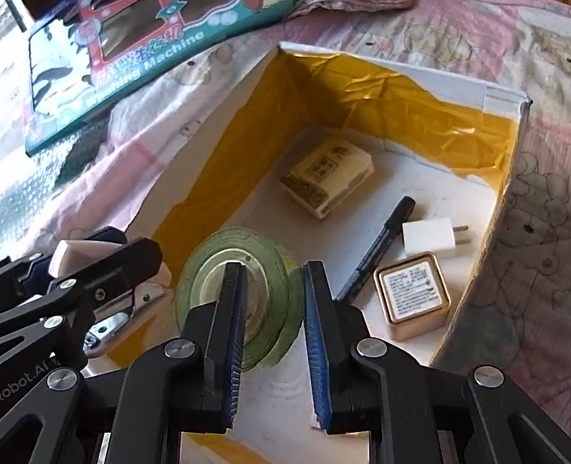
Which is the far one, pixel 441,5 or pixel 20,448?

Pixel 441,5

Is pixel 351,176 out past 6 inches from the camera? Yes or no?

Yes

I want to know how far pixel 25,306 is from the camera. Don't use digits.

Four inches

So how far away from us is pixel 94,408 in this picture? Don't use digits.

Three inches

